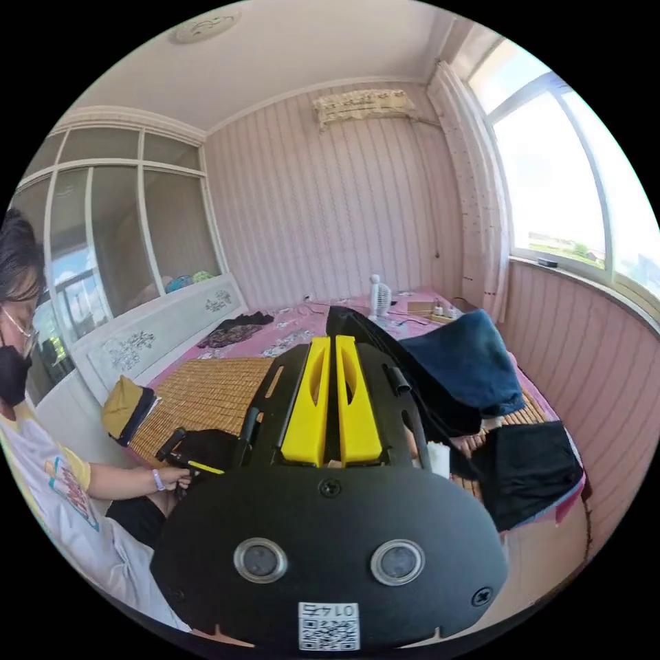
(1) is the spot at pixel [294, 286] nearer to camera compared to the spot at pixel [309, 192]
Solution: no
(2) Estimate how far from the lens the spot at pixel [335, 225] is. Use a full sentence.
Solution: The spot at pixel [335, 225] sits 193cm from the camera.
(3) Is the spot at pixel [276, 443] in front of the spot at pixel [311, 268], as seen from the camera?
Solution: yes
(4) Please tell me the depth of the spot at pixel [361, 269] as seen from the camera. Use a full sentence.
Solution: Relative to the camera, the spot at pixel [361, 269] sits at a depth of 211cm.
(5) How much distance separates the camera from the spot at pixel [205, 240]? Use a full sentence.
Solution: The picture puts the spot at pixel [205, 240] at a depth of 202cm.
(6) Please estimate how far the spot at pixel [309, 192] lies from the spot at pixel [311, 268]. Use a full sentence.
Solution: The real-world distance between the spot at pixel [309, 192] and the spot at pixel [311, 268] is approximately 88cm.
